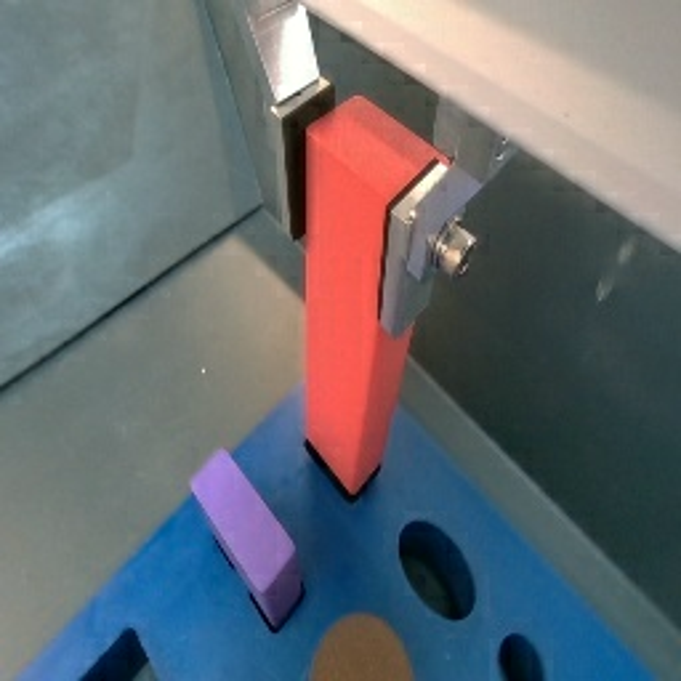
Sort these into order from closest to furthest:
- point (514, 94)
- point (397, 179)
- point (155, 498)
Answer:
point (514, 94) → point (397, 179) → point (155, 498)

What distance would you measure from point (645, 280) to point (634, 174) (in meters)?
0.20

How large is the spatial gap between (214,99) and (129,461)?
0.903 feet

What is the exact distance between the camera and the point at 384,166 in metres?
0.12

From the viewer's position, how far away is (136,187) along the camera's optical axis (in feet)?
1.25

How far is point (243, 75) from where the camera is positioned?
1.337ft

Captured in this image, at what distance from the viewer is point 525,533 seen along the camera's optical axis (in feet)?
0.93

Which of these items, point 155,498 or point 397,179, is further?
point 155,498

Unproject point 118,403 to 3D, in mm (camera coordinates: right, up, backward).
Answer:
(-170, -37, -328)

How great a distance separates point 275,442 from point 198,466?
80 mm

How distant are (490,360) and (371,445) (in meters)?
0.13

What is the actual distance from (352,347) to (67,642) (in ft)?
0.60

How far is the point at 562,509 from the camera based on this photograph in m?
0.29

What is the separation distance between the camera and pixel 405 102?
291 millimetres

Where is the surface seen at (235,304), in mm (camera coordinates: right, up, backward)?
(-88, 24, -377)

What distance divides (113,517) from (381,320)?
24.3cm

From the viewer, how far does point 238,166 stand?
42.6cm

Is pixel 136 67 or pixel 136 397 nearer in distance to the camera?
pixel 136 397

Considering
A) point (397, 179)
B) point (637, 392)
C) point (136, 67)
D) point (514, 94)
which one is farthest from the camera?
point (136, 67)

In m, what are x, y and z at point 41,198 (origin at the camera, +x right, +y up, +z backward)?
(-0.245, 0.089, -0.345)

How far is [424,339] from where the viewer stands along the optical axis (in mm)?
336

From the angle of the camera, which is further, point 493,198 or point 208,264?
point 208,264

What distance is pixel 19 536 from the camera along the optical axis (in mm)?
279
